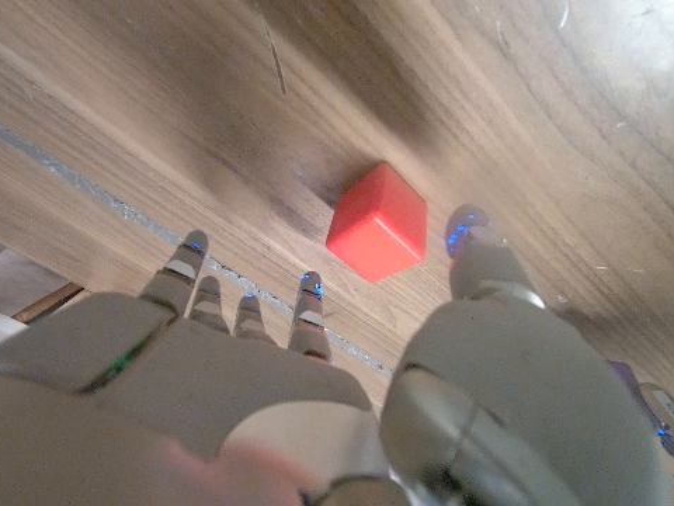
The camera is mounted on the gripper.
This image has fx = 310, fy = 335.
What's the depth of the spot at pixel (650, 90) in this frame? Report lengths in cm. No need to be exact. 14 cm
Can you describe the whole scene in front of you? My grey robotic hand extends from the bottom of the view, with small blue lights on the fingertips. A glossy red block sits on a brown wood-grain surface between the thumb and the fingers. A silvery strip runs diagonally across the surface, which also has some scratches and shadows.
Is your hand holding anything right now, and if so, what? No, nothing is in its grasp.
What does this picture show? A robotic hand with blue lights at its fingertips is reaching toward a red block on a wood-grain surface.
